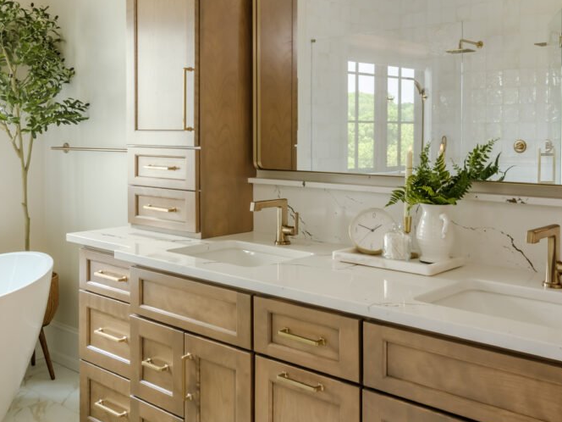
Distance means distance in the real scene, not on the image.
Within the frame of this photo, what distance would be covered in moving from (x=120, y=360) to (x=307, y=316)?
3.42ft

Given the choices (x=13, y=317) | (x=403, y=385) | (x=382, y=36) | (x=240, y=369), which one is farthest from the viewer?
(x=13, y=317)

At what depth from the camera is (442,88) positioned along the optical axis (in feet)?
7.19

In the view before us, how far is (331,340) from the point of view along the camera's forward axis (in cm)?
177

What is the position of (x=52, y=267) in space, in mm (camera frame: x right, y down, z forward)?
(-1021, 250, 3071)

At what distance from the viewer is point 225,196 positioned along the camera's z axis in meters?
2.75

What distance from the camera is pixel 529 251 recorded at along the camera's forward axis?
2.06 m

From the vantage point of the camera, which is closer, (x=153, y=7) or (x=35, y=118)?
(x=153, y=7)

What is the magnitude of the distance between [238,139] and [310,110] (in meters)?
0.34

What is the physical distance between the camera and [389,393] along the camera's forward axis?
1665mm

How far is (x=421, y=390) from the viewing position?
5.24 ft

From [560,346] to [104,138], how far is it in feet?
8.89

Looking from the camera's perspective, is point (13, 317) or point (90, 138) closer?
point (13, 317)

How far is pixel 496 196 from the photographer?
2.11 meters

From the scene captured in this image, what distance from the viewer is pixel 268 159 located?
2.76 metres

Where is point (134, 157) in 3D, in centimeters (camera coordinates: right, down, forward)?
(-62, -23, 291)

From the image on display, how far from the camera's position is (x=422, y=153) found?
2205 mm

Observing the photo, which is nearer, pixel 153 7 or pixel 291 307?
pixel 291 307

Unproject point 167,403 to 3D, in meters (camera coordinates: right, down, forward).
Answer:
(-0.37, 0.63, 2.26)

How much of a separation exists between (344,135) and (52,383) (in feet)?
7.03

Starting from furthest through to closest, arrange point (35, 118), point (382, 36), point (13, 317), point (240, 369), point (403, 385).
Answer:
point (35, 118) → point (13, 317) → point (382, 36) → point (240, 369) → point (403, 385)

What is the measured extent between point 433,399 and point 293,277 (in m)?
0.55

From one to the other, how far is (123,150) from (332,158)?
4.26 ft
